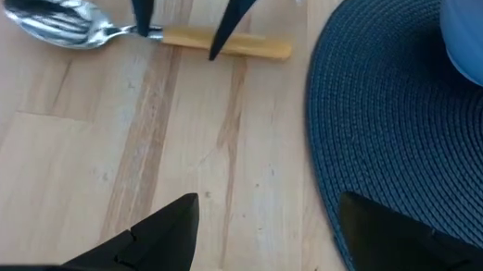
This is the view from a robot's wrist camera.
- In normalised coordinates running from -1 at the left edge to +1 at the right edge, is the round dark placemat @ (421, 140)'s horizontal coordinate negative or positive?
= positive
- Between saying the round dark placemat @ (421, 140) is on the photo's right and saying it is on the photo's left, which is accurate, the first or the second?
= the first
